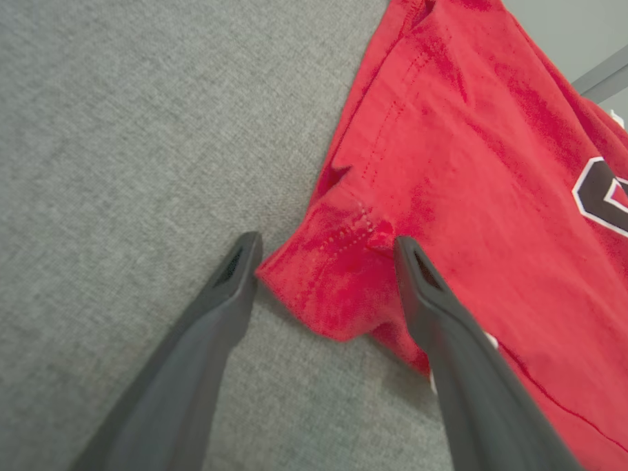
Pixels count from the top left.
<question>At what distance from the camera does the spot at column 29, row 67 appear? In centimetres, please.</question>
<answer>About 7.9 cm.</answer>
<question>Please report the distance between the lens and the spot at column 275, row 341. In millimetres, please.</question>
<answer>The depth is 88 mm.</answer>
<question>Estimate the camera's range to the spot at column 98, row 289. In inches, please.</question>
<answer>Depth: 2.9 in.</answer>
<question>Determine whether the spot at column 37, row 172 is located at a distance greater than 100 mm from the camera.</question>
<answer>No</answer>
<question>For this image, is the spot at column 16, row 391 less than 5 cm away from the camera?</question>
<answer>No</answer>
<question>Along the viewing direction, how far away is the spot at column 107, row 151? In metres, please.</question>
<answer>That's 0.082 m.</answer>
